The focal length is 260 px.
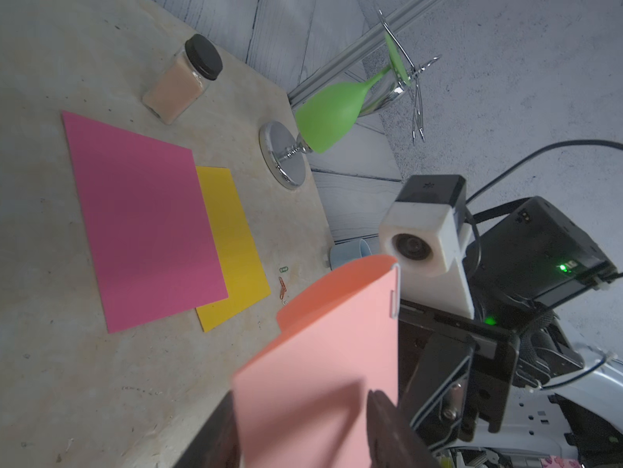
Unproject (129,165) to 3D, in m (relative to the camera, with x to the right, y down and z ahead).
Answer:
(-0.205, -0.071, 0.287)

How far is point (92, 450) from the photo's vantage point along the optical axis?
189 millimetres

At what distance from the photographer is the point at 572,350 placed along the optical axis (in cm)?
23.4

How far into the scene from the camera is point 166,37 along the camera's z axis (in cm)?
40.2

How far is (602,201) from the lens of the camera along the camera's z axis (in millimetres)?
569

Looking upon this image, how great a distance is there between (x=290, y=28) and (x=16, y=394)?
69.3 centimetres

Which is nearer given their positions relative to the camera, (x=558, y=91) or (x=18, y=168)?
(x=18, y=168)

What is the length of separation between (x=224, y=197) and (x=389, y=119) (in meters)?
0.522

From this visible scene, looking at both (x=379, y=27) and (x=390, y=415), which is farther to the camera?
(x=379, y=27)

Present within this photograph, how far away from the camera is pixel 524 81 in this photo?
60.7cm

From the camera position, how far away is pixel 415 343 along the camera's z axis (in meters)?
0.158

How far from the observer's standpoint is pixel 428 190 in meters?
0.127

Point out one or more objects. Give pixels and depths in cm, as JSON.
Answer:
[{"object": "magenta document", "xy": [146, 219], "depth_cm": 28.5}, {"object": "silver paperclip", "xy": [395, 293], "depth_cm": 9.8}, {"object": "yellow document", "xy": [235, 252], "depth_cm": 39.2}]

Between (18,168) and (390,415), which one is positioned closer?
(390,415)

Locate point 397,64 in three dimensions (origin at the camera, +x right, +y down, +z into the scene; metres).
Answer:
(0.115, -0.211, 0.369)

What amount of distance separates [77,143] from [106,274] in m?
0.125

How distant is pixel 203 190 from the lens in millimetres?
371

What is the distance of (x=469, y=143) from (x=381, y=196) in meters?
0.229
